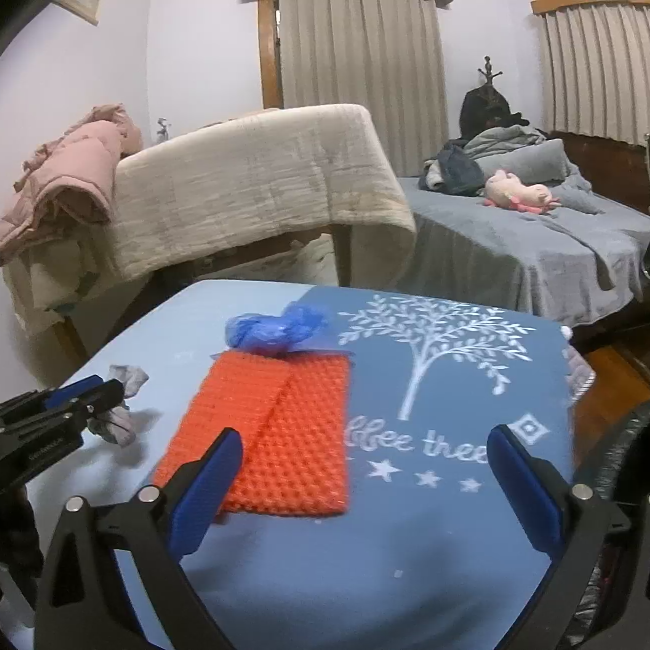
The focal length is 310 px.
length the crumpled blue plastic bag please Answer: Roughly 9.6 cm.
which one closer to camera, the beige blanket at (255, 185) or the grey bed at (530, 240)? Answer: The closer one is the beige blanket.
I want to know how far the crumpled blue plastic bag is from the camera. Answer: It's 25.4 cm away.
